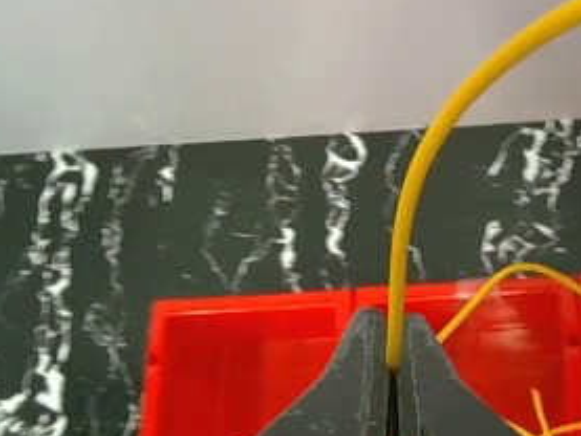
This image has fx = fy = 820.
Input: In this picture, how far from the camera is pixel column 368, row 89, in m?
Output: The camera is 0.52 meters from pixel column 368, row 89.
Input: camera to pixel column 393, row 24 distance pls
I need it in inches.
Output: It's about 18 inches away.
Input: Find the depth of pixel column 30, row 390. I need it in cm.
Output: About 59 centimeters from the camera.
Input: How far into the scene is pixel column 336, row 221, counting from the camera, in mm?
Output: Approximately 558 millimeters.
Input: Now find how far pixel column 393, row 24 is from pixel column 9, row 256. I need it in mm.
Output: 347 millimeters
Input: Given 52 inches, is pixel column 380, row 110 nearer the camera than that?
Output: yes
